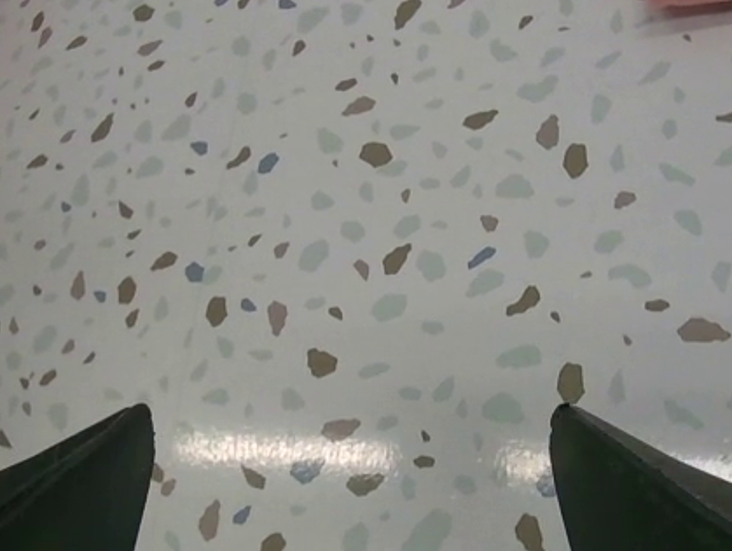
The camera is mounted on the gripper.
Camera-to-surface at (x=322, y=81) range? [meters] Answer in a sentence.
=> The z-distance from the camera to the surface at (x=322, y=81) is 0.444m.
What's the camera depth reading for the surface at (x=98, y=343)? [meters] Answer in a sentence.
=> The surface at (x=98, y=343) sits 0.420m from the camera.
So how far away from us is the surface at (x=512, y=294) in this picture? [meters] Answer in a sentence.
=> The distance between the lens and the surface at (x=512, y=294) is 0.343m.
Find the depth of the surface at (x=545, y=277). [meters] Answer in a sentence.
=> The surface at (x=545, y=277) sits 0.341m from the camera.
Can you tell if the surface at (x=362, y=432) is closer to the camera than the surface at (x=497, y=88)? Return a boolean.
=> True
